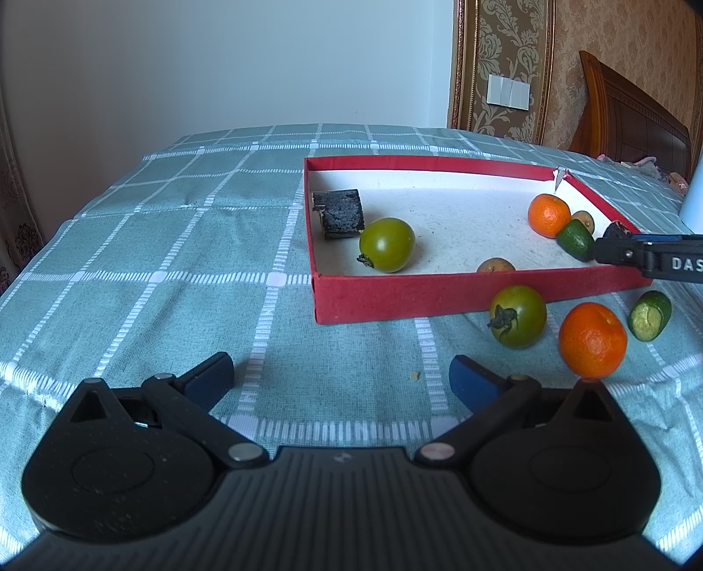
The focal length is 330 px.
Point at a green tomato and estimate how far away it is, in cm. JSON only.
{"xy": [386, 242], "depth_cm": 19.6}
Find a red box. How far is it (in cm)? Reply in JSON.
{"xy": [465, 209], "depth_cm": 29.3}
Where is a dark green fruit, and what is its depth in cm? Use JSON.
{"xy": [574, 238], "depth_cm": 22.8}
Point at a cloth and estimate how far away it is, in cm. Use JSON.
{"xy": [189, 262], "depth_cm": 22.7}
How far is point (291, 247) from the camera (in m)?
0.244
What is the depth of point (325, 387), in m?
0.150
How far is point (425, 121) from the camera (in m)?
0.850
